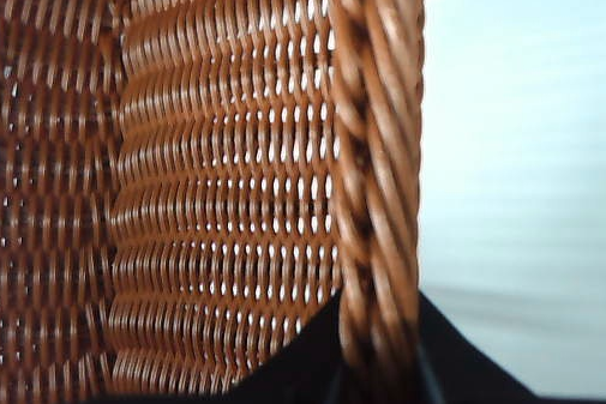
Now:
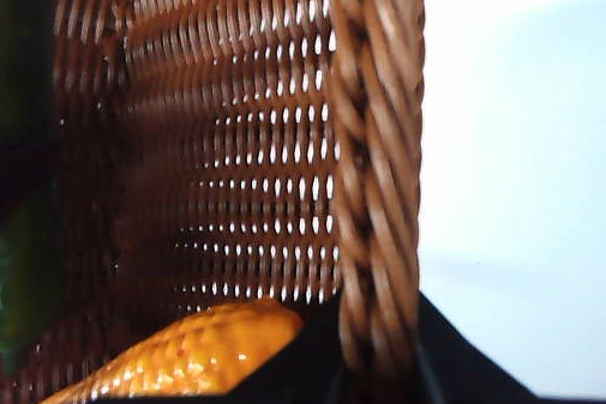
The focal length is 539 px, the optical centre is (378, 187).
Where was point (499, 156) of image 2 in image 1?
hidden
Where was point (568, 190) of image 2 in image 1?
[470, 172]
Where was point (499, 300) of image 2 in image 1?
hidden
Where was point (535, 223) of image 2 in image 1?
[442, 209]
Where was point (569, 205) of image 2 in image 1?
[472, 188]
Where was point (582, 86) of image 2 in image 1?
[480, 69]
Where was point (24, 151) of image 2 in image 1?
out of view
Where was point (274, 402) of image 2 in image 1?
on the gripper
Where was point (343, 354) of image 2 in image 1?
on the gripper
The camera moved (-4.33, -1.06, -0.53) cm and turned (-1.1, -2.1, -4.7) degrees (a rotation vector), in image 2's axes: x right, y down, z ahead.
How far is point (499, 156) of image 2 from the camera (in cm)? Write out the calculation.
In image 1: hidden, so can't triangulate
Depth ≈ 33.9 cm
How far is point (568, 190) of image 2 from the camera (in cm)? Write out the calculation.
In image 1: (470, 172)
Lens distortion: small
With the camera's turn undone = (470, 172) rotated by (1.1, 2.1, 4.7) degrees = (492, 170)
Shift in x = 492 - 568 = -76 px
Pixels from centre = 492 - 378 = 114 px
Depth = (focal length × move right - pixels from centre × move ahead) / shift = (539 × (-4.33) - 114 × (-0.53)) / (-76) = (-2333.87 - (-60.42)) / (-76) = -2273.45 / (-76) = 29.9 cm
